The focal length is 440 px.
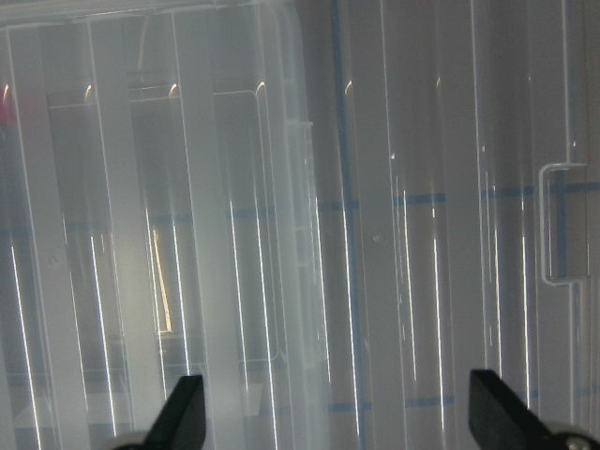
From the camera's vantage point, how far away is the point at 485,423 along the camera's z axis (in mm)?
134

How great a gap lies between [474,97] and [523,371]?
32.1 centimetres

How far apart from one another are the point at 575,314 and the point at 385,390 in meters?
0.236

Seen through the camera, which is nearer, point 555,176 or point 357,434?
point 555,176

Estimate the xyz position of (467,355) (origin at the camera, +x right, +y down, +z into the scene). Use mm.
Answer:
(193, 153, 509)

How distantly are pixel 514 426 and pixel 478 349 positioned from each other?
1.416 ft

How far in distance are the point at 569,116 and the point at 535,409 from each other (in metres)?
0.340

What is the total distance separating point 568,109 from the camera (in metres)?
0.481

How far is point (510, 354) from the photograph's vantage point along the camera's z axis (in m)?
0.508

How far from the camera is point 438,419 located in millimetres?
517

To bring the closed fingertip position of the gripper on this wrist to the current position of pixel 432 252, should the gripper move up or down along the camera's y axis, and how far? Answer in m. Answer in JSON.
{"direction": "up", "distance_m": 0.026}

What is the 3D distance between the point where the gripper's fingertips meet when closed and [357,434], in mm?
412

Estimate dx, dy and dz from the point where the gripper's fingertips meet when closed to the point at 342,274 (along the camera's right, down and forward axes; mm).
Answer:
(35, -1, 342)

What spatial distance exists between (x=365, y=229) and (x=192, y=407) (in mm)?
385

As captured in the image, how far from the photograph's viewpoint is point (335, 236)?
0.498 metres

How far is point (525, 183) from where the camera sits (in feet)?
1.605

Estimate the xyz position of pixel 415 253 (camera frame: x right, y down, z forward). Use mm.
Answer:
(130, 33, 499)

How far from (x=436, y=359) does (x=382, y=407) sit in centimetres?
8.6

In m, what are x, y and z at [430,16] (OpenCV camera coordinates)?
(0.140, -0.227, 0.474)

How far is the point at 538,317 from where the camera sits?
50.3 centimetres

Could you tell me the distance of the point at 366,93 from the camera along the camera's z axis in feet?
1.583

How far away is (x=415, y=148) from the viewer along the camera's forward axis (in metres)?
0.488
